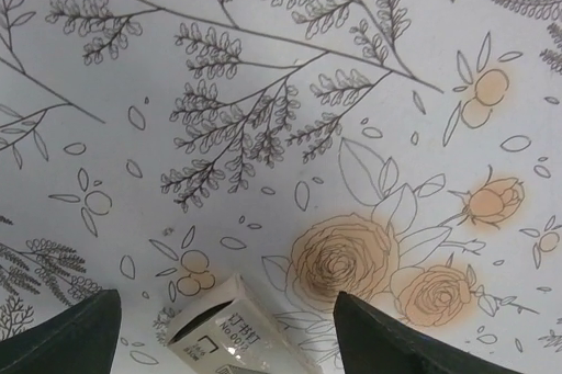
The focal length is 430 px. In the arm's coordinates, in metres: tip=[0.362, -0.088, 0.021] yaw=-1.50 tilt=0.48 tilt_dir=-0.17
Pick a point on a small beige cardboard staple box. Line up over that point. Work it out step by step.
Small beige cardboard staple box: pixel (223, 335)
Going straight down, the gripper lands at: (226, 302)
Offset right in the picture ≈ -0.002 m
Offset up in the picture ≈ -0.005 m
Picture right, in the arm's axes = (cos(yaw), sin(yaw)) = (cos(-1.50), sin(-1.50)) = (0.071, -0.997)
Picture up, in the arm's axes = (-sin(yaw), cos(yaw)) = (0.997, 0.071)
Move = offset right × picture right + offset up × picture up = -0.002 × (0.071, -0.997) + (-0.005) × (0.997, 0.071) = (-0.005, 0.002) m
New position = tip + move = (0.362, -0.088) + (-0.005, 0.002) = (0.357, -0.086) m
Distance to move = √((-0.005)² + 0.002²) = 0.005 m
Lined up before moving (within 0.02 m)? 0.005 < 0.02, so yes
